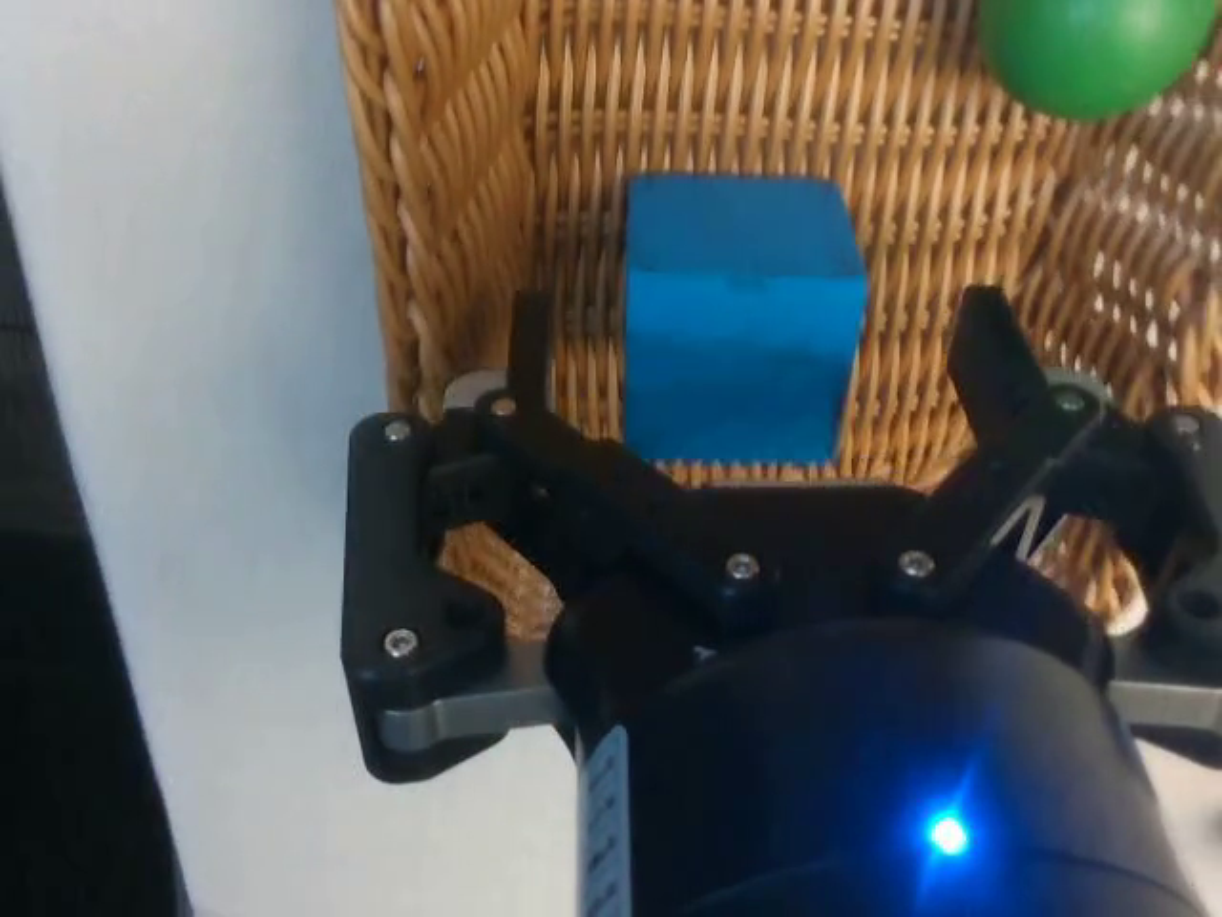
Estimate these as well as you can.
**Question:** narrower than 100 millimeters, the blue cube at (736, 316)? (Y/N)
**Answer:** Y

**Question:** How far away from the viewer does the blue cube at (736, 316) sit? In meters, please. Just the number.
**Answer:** 0.237

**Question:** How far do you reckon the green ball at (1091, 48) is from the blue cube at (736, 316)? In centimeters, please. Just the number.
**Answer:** 8.2

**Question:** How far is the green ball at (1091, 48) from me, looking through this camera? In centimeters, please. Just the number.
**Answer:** 21.9

